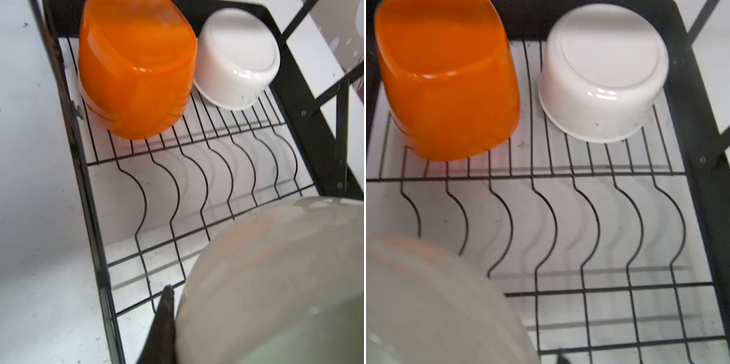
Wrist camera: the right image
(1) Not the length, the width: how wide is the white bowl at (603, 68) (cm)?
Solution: 9.6 cm wide.
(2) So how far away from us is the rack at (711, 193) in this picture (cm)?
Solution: 24.1 cm.
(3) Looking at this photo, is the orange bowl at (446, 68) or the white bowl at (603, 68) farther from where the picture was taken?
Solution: Probably the white bowl.
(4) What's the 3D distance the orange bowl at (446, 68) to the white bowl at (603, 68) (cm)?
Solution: Around 11.8 cm, point to point.
